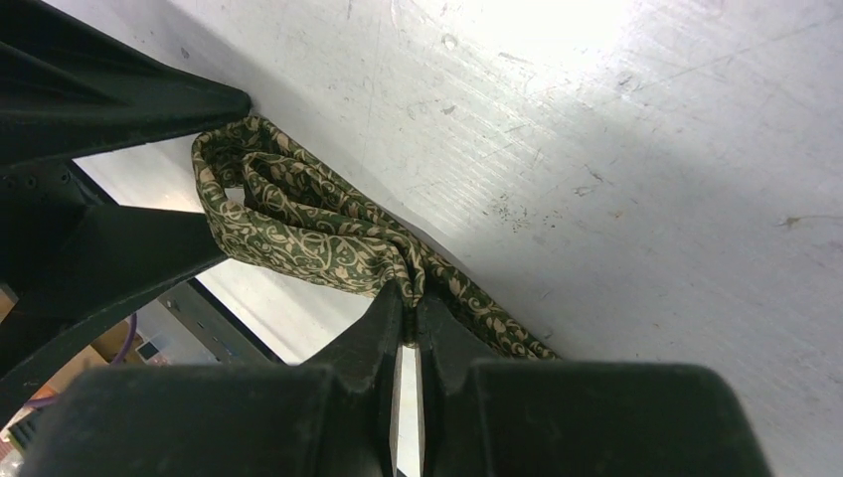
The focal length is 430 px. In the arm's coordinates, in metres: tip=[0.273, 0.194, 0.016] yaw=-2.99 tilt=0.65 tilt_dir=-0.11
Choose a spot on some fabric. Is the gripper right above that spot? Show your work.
Fabric: pixel (308, 231)
Going straight down, the gripper lands at: (419, 280)
Offset right in the image ≈ -0.030 m
Offset up in the image ≈ 0.020 m
Image right, in the arm's axes = (cos(yaw), sin(yaw)) = (cos(-2.99), sin(-2.99)) = (-0.989, -0.151)
Image up, in the arm's axes = (-sin(yaw), cos(yaw)) = (0.151, -0.989)
Move = offset right × image right + offset up × image up = -0.030 × (-0.989, -0.151) + 0.020 × (0.151, -0.989) = (0.033, -0.015) m
New position = tip + move = (0.273, 0.194) + (0.033, -0.015) = (0.306, 0.179) m
Distance to move = √(0.033² + (-0.015)²) = 0.036 m
Lined up (within 0.02 m)? 0.036 ≥ 0.02, so no
